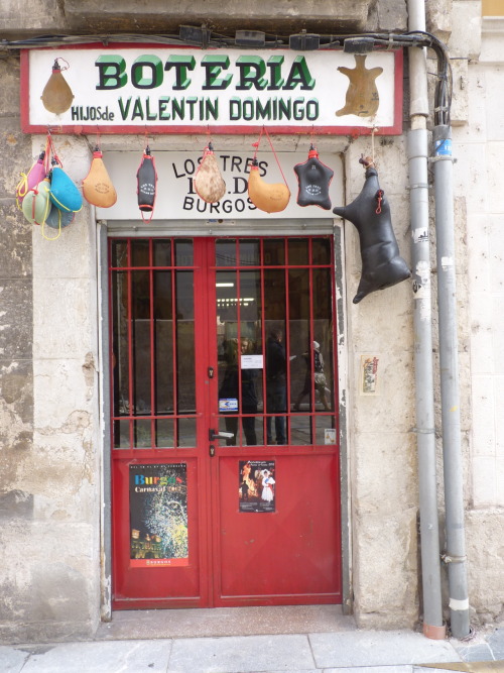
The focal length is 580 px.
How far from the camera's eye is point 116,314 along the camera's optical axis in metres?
4.42

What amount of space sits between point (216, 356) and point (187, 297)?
0.51 meters

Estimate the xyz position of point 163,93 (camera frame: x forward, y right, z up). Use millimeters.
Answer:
(3980, -606, 1669)

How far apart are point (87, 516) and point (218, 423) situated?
3.74 feet

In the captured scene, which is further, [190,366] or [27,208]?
[190,366]

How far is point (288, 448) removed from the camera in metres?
4.45

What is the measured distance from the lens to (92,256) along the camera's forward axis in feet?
13.5

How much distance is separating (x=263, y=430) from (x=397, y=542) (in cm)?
124

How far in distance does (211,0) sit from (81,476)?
10.9ft

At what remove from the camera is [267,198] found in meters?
3.80

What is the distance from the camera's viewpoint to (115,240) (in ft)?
14.5

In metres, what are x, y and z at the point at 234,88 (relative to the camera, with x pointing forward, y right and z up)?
(4.01, -0.12, 1.72)

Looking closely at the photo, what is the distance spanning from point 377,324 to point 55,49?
2906 mm

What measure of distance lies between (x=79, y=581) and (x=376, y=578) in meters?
2.06

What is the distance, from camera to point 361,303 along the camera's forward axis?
13.4 ft

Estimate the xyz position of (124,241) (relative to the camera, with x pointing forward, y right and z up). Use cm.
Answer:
(442, -97, 72)

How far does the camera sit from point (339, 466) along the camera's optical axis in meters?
4.41

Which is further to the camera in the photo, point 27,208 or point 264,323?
point 264,323

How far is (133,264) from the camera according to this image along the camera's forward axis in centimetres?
443

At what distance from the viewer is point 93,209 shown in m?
4.13

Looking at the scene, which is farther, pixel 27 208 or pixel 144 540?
pixel 144 540
